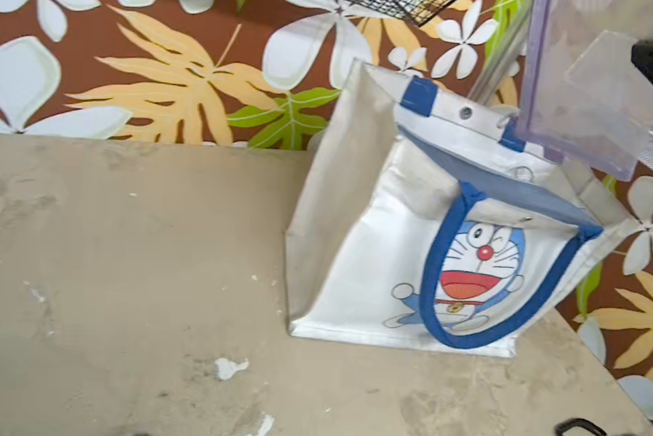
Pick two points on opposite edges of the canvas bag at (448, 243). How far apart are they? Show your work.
True size ≈ 28.5 cm
Endpoints: (405, 348), (503, 113)
Size in pixels = √((503 − 405)² + (348 − 113)²) = 255 px
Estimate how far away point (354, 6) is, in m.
0.65
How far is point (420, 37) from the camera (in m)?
0.76
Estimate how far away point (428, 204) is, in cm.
40.3
